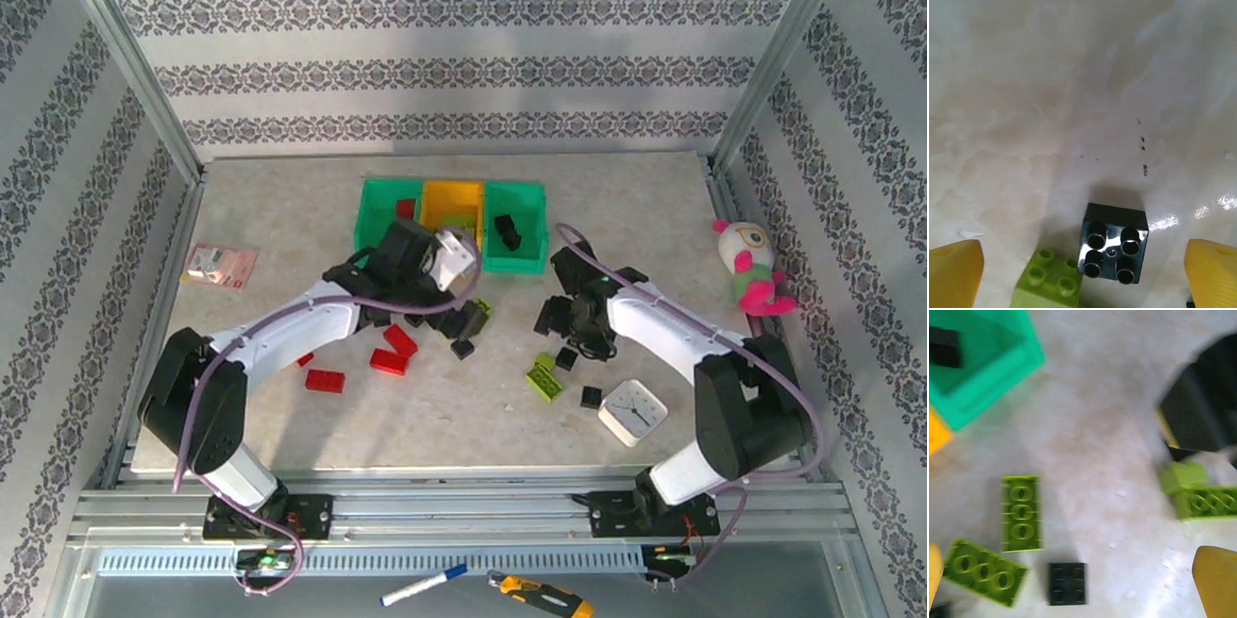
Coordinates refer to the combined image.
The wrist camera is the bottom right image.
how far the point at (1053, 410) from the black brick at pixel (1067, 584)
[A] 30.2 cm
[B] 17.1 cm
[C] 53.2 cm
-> [B]
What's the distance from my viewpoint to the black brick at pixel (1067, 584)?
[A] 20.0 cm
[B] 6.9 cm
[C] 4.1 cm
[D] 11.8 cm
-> [A]
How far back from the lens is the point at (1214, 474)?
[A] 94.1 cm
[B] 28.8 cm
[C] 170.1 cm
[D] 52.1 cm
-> [B]
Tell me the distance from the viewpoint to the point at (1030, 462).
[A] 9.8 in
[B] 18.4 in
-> [A]
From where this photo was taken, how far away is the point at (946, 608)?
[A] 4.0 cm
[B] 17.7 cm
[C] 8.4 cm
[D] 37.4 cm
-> [B]
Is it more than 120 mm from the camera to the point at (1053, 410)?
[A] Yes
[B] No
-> [A]
